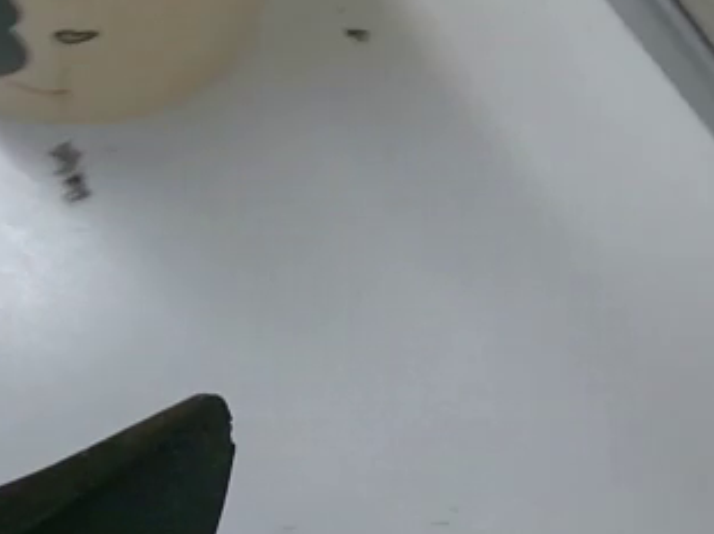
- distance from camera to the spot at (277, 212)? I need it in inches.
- Roughly 19.4 in
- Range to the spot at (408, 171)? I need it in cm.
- Roughly 51.1 cm
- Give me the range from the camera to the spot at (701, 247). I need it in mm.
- Roughly 546 mm
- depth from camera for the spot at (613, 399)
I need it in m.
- Roughly 0.518 m
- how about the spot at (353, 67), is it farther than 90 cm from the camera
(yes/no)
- No
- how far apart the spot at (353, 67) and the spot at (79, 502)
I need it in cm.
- Roughly 43.1 cm
